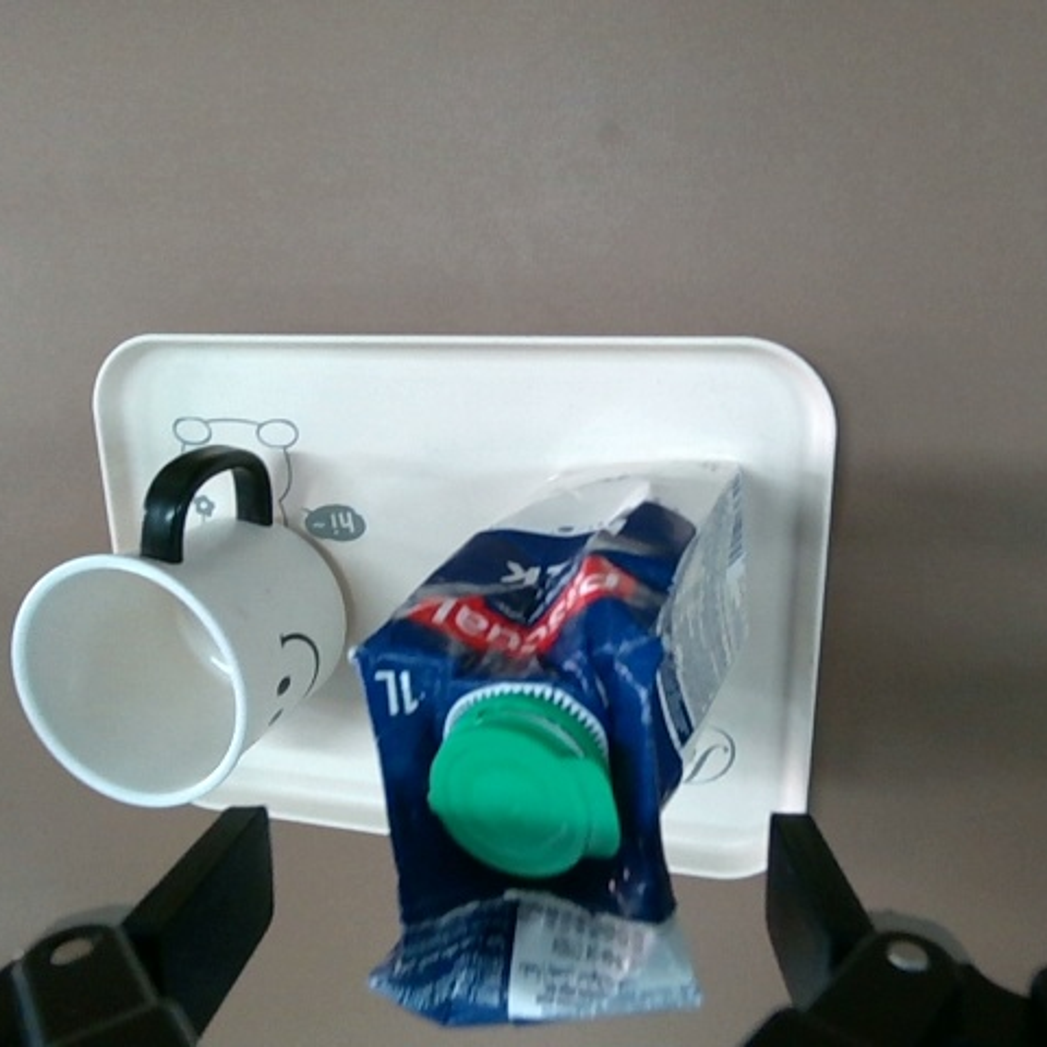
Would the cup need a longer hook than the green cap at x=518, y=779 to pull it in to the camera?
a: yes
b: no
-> a
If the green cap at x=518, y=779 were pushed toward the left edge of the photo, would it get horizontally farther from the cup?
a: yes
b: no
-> b
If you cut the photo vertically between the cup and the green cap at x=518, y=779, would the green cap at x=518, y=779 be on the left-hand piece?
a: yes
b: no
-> b
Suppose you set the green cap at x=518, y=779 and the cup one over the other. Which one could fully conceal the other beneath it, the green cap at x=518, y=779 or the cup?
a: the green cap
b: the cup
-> b
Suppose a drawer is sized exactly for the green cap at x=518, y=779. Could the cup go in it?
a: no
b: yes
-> a
